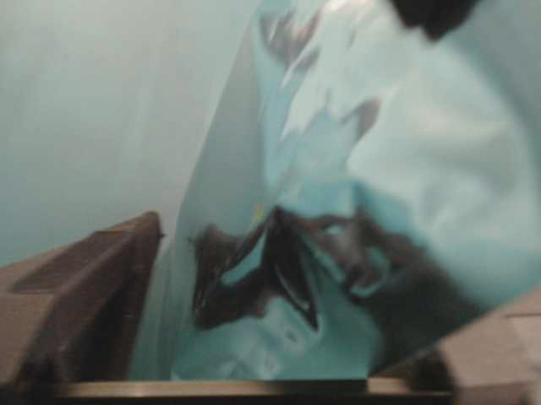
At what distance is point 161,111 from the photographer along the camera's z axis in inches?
9.80

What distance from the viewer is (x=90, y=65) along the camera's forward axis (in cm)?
26.0

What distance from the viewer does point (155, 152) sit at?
0.774 feet

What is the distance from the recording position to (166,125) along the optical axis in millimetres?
245

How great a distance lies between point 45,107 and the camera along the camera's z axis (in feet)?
0.78

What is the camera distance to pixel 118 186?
223 millimetres

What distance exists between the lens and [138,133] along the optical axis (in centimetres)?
23.8

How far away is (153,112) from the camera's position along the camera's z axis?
247mm

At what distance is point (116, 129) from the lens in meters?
0.24
